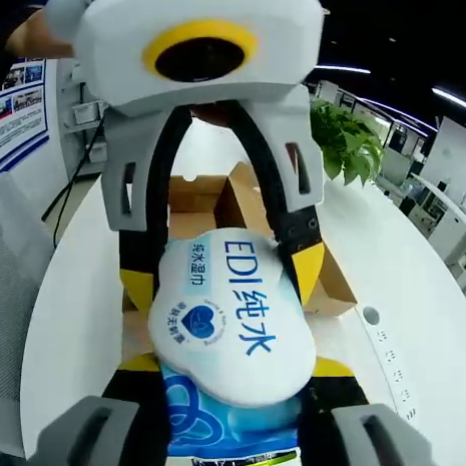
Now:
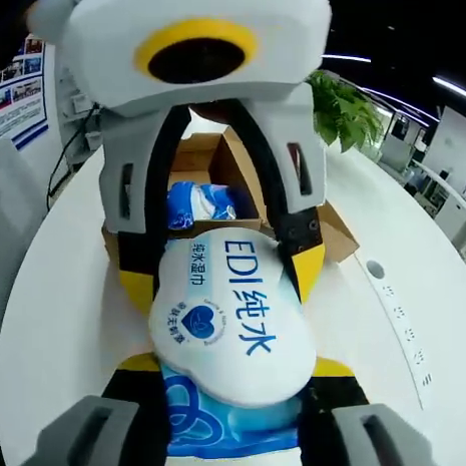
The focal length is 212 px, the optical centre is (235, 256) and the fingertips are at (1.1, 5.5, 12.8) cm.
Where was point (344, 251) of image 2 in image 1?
[343, 308]
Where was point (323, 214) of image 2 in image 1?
[323, 272]
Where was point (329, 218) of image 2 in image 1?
[329, 277]
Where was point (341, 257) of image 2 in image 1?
[341, 311]
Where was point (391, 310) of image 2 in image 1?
[383, 354]
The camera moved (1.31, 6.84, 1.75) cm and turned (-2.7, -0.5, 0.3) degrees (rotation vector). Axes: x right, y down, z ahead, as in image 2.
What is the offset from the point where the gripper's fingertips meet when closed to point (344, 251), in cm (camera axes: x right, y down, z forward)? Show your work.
In image 1: (343, 308)
Lens distortion: too large to triangulate
Depth: about 25.5 cm
Right of the camera: about 14.5 cm
Down from the camera: about -0.7 cm
Offset = (right, down, depth) - fingertips = (14.5, -0.7, 25.5) - (1.1, 5.5, 12.8) = (13.4, -6.2, 12.7) cm
Is that point where the fingertips would close? no
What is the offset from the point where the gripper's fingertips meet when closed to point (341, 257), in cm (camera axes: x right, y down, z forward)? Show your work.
In image 1: (341, 311)
Lens distortion: too large to triangulate
Depth: about 26.6 cm
Right of the camera: about 14.6 cm
Down from the camera: about 0.1 cm
Offset = (right, down, depth) - fingertips = (14.6, 0.1, 26.6) - (1.1, 5.5, 12.8) = (13.5, -5.4, 13.8) cm
Is that point where the fingertips would close? no
